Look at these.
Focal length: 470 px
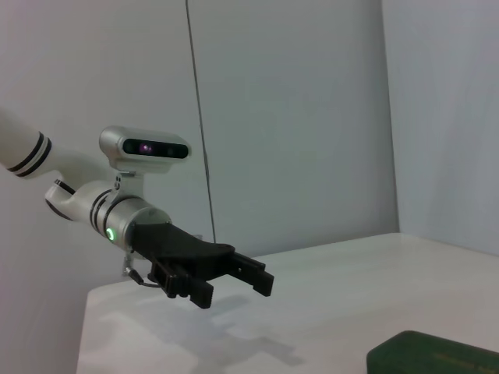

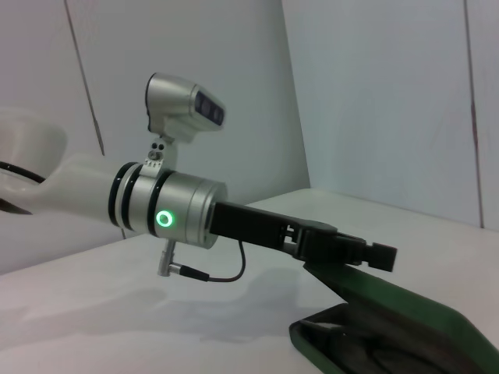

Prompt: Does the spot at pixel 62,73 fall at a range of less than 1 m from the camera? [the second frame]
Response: Yep

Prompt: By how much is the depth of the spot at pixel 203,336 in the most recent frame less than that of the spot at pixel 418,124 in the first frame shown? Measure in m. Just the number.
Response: 0.359

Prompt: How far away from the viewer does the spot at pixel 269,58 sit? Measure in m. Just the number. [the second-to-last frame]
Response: 0.815

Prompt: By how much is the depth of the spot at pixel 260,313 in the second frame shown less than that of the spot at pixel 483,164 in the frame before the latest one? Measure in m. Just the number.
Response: 0.211

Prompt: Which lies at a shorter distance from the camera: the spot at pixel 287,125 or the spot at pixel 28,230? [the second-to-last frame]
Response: spot at pixel 28,230

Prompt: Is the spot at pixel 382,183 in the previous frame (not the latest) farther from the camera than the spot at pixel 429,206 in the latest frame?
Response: Yep

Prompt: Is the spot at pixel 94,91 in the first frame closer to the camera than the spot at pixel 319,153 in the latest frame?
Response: Yep

